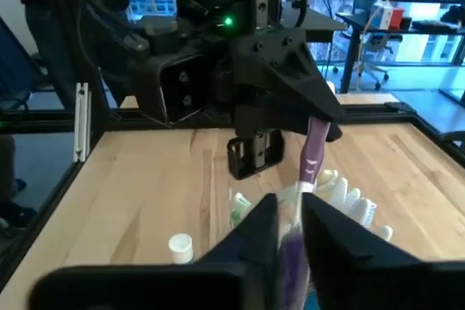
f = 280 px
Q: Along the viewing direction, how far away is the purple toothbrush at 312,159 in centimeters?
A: 15.5
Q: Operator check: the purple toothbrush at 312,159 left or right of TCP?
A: right
